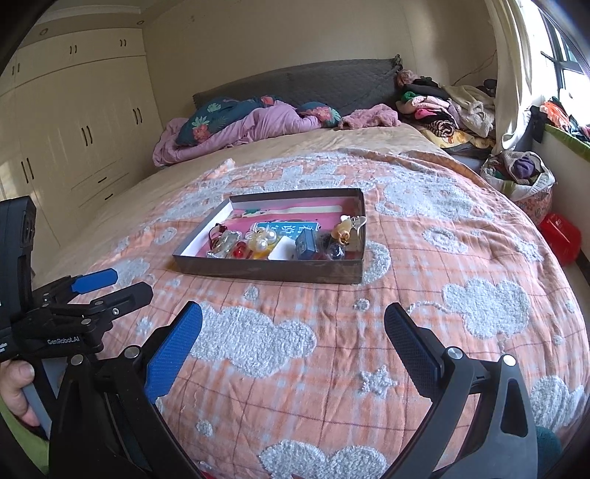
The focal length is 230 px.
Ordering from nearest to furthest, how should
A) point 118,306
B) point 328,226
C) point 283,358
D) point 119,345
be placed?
point 118,306 < point 283,358 < point 119,345 < point 328,226

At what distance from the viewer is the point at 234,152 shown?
4.280ft

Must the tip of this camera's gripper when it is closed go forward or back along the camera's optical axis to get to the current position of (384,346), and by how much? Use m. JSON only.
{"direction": "forward", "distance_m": 0.071}

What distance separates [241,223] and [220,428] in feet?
1.256

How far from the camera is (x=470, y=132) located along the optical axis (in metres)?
1.106

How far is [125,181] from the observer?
1.970m

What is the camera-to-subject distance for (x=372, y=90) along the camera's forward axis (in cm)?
159.2

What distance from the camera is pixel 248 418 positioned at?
166 mm

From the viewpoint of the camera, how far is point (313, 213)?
1.471 ft

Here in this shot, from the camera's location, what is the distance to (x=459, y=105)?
108.5 centimetres

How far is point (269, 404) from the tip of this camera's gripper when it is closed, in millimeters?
132

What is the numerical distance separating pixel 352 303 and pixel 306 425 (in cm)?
15.1

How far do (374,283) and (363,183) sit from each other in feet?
1.144

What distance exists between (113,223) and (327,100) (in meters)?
1.885

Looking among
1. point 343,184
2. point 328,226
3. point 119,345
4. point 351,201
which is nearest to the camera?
point 119,345

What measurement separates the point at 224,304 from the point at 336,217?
25.7 cm

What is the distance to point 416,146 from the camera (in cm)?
78.6

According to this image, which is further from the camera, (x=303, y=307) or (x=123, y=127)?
(x=123, y=127)

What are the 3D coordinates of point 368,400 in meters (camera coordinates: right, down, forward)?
(0.068, 0.143, 0.159)

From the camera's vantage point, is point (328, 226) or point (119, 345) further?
point (328, 226)

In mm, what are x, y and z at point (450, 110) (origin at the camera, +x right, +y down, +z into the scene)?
(1128, -941, 1118)

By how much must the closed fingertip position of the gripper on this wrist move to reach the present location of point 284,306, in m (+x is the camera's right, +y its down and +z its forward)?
(-0.012, 0.044, 0.147)

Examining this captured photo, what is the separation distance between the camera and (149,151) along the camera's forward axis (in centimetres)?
227.5

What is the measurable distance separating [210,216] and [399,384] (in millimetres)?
438

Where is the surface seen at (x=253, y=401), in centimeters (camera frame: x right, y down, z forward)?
(-4.0, 15.8, 18.1)

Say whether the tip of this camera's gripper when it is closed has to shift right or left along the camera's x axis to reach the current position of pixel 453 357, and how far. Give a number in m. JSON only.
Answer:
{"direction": "right", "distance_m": 0.056}

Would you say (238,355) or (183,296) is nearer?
(238,355)
